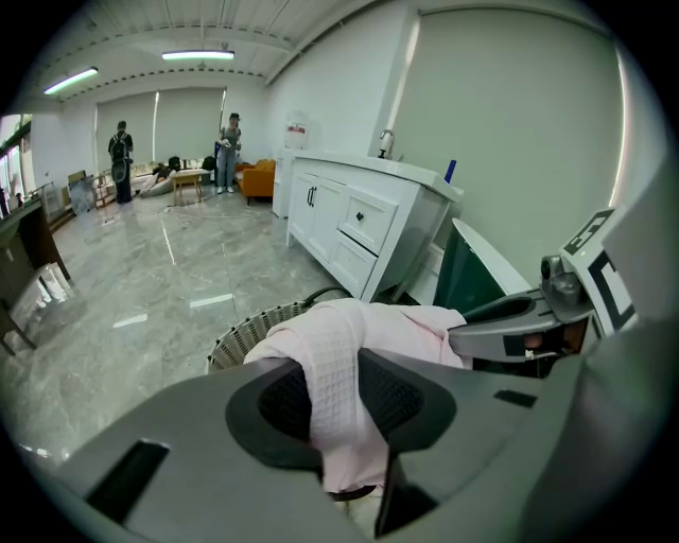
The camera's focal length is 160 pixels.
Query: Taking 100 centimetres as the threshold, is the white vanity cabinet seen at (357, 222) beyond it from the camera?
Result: No.
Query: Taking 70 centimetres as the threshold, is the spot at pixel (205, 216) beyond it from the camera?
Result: Yes.
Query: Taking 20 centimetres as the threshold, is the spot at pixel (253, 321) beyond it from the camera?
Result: Yes.
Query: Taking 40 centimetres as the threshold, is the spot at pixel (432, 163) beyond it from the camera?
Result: Yes.
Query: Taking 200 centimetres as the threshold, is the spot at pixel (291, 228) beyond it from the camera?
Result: No.
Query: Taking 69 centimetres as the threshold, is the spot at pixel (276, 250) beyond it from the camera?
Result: Yes.
